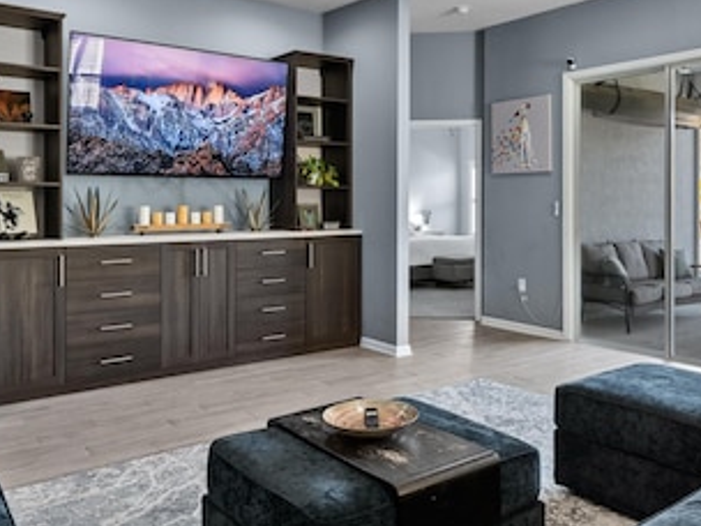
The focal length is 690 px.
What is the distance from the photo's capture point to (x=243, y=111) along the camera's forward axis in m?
5.37

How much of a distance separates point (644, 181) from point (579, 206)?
2.11 feet

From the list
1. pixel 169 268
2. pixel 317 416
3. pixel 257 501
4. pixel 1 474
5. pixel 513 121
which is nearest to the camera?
pixel 257 501

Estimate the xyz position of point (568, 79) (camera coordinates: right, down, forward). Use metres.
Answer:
(1.87, -1.58, 5.65)

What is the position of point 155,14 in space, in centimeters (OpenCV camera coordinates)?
(-147, -189, 509)

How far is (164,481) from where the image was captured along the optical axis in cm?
311

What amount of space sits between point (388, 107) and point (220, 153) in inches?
54.2

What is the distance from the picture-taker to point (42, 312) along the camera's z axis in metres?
4.34

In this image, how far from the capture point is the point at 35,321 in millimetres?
4317

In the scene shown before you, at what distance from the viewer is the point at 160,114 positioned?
5039 mm

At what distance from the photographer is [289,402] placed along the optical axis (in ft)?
13.8

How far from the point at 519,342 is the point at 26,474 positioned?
12.7 ft

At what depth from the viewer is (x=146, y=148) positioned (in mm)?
5030

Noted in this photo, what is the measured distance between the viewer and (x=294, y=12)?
228 inches

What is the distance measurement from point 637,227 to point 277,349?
299 cm

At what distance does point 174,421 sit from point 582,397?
2219 mm

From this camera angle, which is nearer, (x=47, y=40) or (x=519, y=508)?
(x=519, y=508)

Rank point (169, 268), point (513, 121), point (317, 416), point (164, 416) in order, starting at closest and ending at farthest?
point (317, 416) → point (164, 416) → point (169, 268) → point (513, 121)

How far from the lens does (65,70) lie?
4.55 meters

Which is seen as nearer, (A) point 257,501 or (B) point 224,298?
(A) point 257,501

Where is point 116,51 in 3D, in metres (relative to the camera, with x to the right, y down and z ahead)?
(-1.66, -1.51, 4.82)

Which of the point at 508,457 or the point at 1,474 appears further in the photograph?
the point at 1,474

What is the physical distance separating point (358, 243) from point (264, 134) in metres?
1.18
